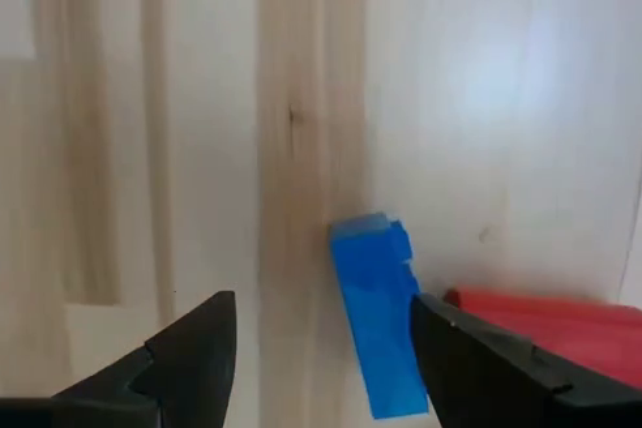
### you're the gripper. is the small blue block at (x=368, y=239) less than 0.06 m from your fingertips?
yes

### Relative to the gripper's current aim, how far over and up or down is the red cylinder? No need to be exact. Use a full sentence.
The end effector points straight at the red cylinder after shifting 0.09 m right and 0.02 m down.

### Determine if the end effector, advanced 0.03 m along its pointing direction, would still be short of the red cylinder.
no

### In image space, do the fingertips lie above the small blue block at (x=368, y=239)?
No.

